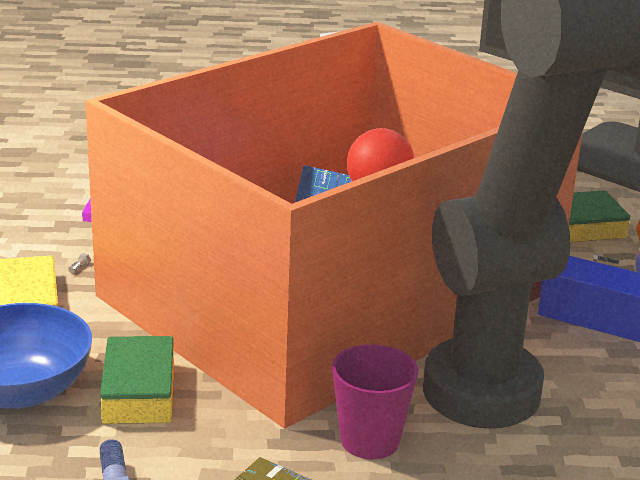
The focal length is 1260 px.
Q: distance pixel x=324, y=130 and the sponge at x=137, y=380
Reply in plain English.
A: The distance is about 446 millimeters.
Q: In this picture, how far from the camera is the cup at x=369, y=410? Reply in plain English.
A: It's about 1065 millimeters away.
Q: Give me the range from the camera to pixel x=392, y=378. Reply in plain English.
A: Pixel x=392, y=378 sits about 1119 millimeters away.
